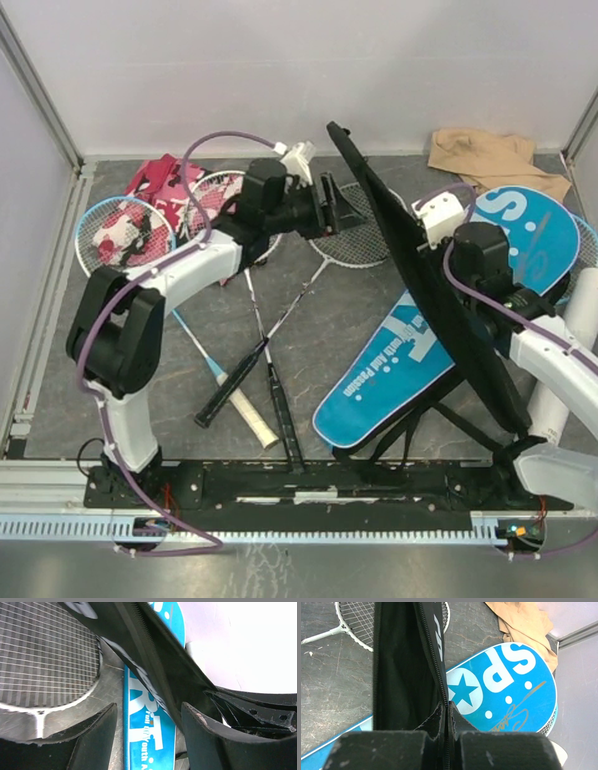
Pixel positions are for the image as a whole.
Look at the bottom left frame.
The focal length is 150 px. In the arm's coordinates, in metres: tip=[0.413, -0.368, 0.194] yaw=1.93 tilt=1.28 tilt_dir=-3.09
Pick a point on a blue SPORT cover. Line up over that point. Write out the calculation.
Blue SPORT cover: pixel (147, 721)
Going straight down, the gripper lands at: (78, 716)
Offset right in the image ≈ 0.158 m
Offset up in the image ≈ -0.005 m
Image right, in the arm's axes = (cos(yaw), sin(yaw)) = (cos(1.93), sin(1.93)) = (-0.352, 0.936)
Image up, in the arm's axes = (-sin(yaw), cos(yaw)) = (-0.936, -0.352)
Move = offset right * image right + offset up * image up = 0.158 * (-0.352, 0.936) + (-0.005) * (-0.936, -0.352) = (-0.051, 0.150) m
Target = tip + move = (0.413, -0.368) + (-0.051, 0.150) = (0.362, -0.218) m
Distance to move = sqrt((-0.051)^2 + 0.150^2) = 0.158 m
Lined up before moving (within 0.02 m)? 0.158 >= 0.02, so no
